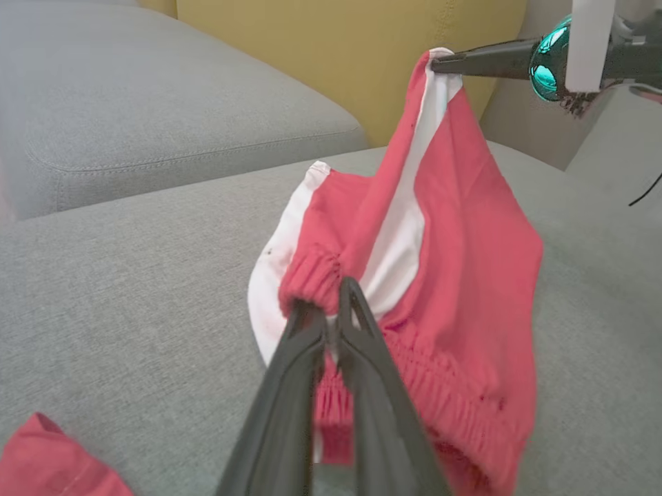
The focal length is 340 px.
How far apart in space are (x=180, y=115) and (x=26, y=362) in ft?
1.340

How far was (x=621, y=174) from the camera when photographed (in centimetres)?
81.1

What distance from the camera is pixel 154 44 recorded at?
70.2 cm

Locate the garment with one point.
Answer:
(461, 275)

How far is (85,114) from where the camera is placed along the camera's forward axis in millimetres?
439

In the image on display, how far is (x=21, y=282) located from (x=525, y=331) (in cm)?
32.3

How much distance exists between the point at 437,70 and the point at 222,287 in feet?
0.791

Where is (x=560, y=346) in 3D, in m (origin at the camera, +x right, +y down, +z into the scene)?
(0.162, 0.069, 0.230)

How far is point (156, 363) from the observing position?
0.556ft

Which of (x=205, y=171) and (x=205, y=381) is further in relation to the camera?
(x=205, y=171)

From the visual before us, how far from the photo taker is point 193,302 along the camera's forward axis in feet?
0.666

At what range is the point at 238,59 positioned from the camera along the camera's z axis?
74.7 centimetres

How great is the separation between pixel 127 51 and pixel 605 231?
2.688 ft

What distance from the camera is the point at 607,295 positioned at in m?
0.289

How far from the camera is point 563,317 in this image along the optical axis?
0.826 ft

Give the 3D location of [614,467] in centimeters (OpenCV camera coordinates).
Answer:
(16.3, 12.6, 17.8)

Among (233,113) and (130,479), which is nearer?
(130,479)

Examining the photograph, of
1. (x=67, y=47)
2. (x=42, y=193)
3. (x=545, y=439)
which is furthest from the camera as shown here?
(x=67, y=47)
